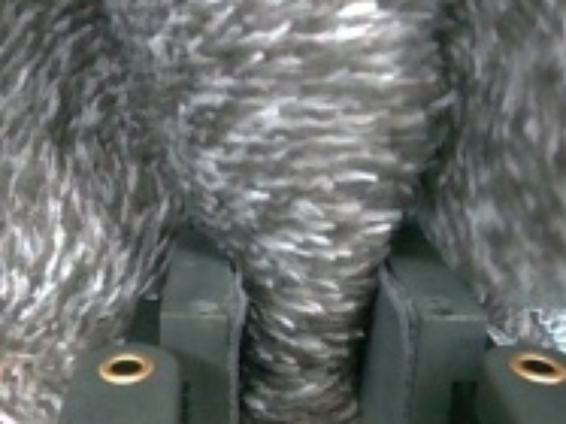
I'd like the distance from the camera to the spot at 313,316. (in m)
About 0.088 m.
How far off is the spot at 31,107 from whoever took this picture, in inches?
3.3 in from the camera.
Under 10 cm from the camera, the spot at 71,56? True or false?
True.
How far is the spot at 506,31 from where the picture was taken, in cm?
7.8 cm, roughly.
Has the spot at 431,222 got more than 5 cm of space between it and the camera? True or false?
True.
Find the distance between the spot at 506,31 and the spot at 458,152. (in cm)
It's about 1.8 cm.
